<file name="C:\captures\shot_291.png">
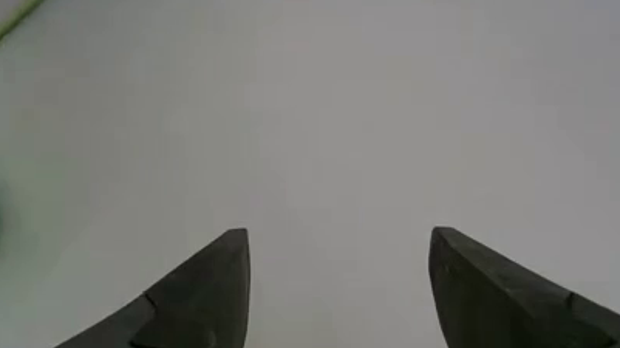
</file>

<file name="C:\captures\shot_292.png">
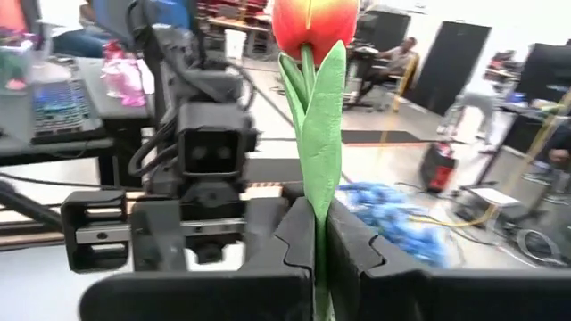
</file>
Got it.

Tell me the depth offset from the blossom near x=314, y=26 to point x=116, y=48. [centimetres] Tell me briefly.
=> About 91.8 centimetres further away.
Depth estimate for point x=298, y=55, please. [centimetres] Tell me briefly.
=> Roughly 12.4 centimetres from the viewpoint.
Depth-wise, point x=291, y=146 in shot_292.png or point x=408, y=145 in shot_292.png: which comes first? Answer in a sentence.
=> Point x=291, y=146 in shot_292.png sits closer.
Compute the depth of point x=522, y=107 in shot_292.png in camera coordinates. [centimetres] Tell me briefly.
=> Depth: 265.1 centimetres.
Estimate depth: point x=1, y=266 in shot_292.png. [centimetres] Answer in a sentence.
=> The depth is 49.9 centimetres.
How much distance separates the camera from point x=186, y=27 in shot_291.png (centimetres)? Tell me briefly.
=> Somewhere near 25.4 centimetres.
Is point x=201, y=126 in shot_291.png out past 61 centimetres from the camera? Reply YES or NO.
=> NO
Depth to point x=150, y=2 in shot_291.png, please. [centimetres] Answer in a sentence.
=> The camera is 25.6 centimetres from point x=150, y=2 in shot_291.png.
